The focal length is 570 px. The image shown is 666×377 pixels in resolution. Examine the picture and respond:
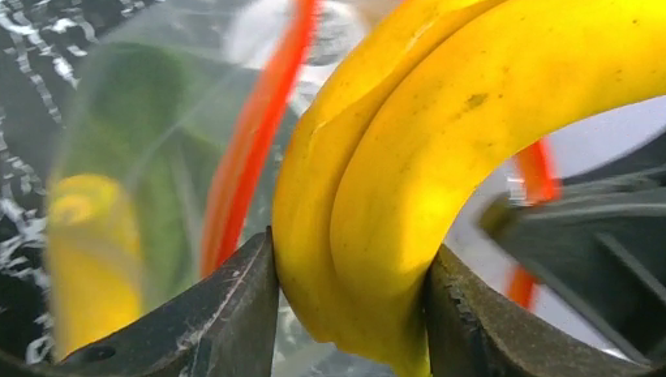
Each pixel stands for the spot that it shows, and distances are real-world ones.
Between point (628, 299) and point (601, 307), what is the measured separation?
0.01 meters

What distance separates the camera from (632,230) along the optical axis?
17.5cm

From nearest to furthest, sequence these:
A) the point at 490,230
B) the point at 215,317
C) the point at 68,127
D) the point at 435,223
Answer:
the point at 215,317 < the point at 435,223 < the point at 490,230 < the point at 68,127

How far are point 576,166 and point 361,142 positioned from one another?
0.67 meters

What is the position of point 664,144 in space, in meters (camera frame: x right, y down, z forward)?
(0.121, -0.016, 0.198)

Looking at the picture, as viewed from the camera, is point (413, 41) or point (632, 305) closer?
point (413, 41)

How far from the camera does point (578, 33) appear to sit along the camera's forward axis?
0.313 ft

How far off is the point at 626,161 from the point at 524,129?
0.369 ft

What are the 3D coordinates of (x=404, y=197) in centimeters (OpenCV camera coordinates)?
(1.4, 0.2, 11.1)

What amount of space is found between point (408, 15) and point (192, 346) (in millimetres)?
71

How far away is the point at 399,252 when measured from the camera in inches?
4.58

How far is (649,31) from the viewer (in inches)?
3.65

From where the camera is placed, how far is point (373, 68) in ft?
0.36

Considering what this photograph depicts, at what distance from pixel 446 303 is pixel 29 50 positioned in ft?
1.26

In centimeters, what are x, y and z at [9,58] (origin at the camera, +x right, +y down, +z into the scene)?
(-21.4, -8.7, 38.0)

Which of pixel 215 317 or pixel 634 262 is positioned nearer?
pixel 215 317

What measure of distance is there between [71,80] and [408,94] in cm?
37.1

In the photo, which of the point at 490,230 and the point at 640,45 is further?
the point at 490,230

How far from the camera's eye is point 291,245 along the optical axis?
128 mm

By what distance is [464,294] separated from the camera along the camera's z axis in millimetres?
102

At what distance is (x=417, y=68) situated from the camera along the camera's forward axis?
0.11 metres

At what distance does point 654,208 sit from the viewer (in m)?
0.17

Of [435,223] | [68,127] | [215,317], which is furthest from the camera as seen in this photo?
[68,127]
